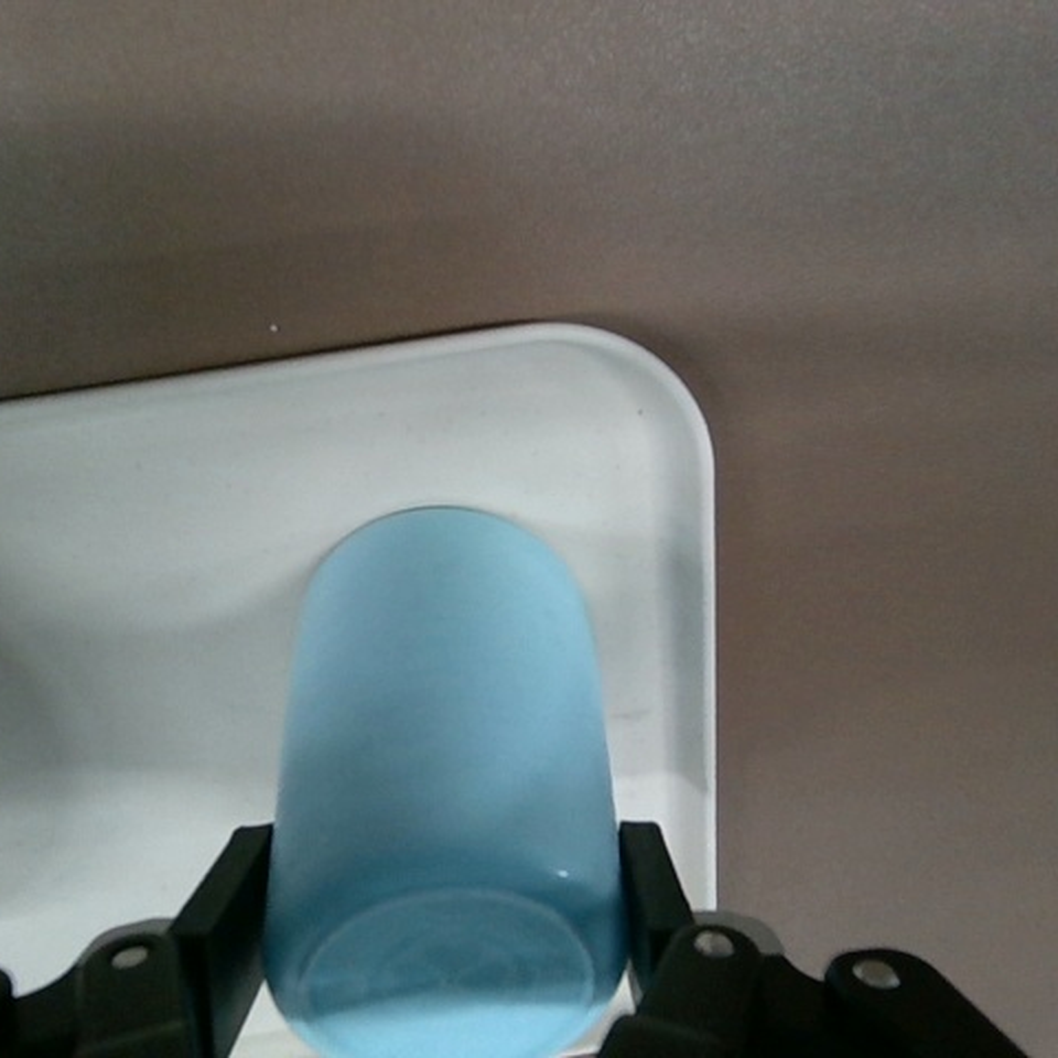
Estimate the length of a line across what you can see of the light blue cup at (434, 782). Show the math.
Actual span: about 5.7 cm
Endpoints: (281, 782), (611, 782)
Span in pixels = 611 - 281 = 330 px
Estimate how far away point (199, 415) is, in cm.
17.0
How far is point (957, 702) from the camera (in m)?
0.226
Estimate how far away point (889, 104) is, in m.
0.158
